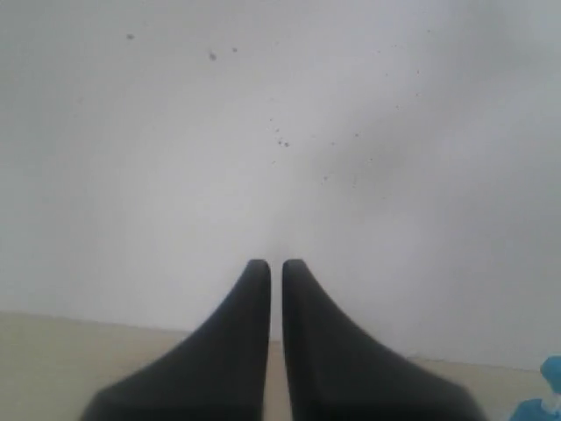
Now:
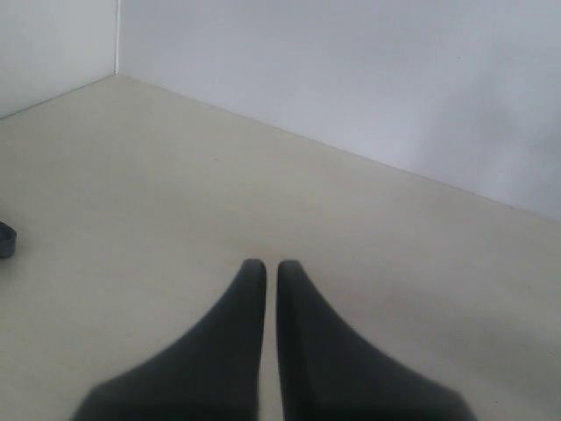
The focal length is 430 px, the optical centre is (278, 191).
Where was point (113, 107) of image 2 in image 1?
out of view
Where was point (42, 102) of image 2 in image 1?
out of view
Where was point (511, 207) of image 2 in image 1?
hidden
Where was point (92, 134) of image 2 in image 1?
out of view
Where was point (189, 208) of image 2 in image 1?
out of view
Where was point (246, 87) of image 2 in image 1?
[22, 286]
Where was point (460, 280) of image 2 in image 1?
out of view
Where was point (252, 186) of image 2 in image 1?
out of view
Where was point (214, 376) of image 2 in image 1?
on the gripper
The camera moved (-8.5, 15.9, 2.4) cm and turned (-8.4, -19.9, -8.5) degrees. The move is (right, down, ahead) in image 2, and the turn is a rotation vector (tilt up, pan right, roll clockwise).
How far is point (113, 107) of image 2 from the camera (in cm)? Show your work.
In image 1: out of view, so can't triangulate
Estimated depth ≈ 62.8 cm
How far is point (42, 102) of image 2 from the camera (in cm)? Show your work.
In image 1: out of view, so can't triangulate
Estimated depth ≈ 59.8 cm
